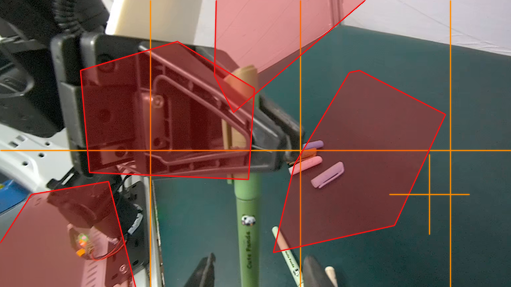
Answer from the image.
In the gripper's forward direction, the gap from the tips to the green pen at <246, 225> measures 2 cm.
